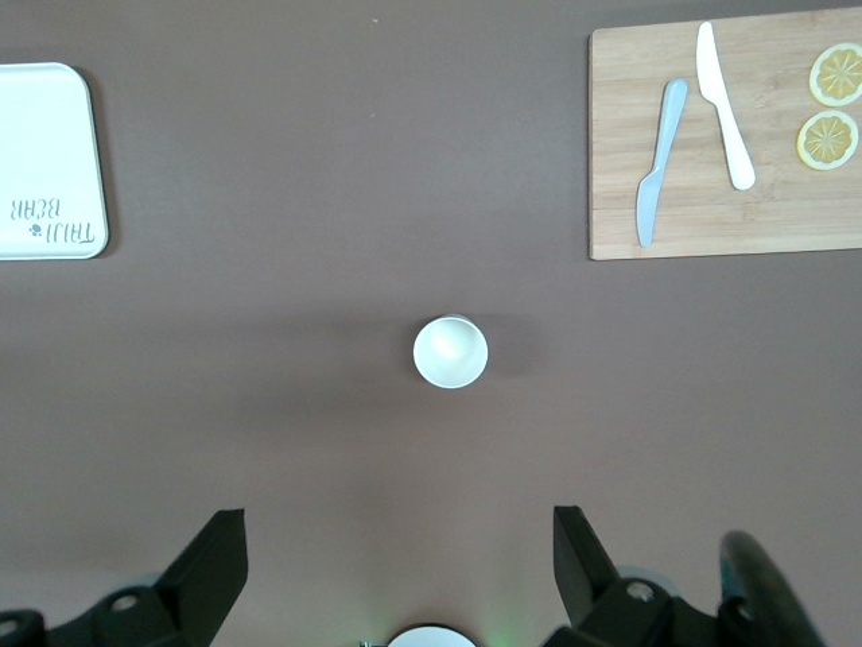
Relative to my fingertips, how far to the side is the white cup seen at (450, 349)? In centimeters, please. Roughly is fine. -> right 3 cm
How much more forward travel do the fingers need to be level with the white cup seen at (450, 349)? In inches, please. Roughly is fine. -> 15 in
